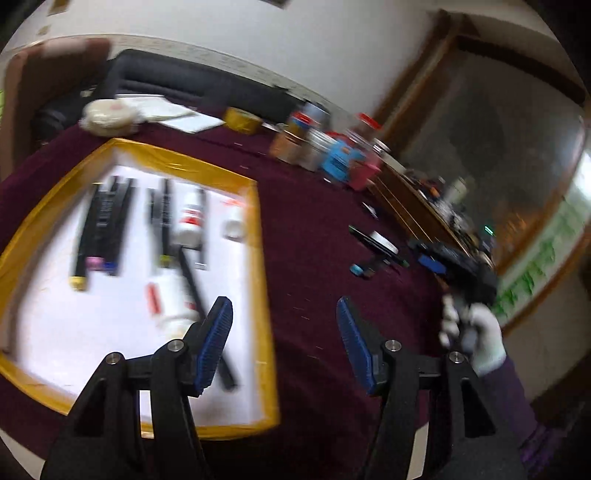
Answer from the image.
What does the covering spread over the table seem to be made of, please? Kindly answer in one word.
Fabric
The dark red cloth at (314, 229) vs the surface at (118, 204): how much deeper into the scene is the first, in centimeters?
20.3 centimetres
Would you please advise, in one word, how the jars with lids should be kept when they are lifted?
Upright
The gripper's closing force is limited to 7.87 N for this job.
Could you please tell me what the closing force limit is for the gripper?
7.87 N
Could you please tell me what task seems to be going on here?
Sorting pens and small bottles
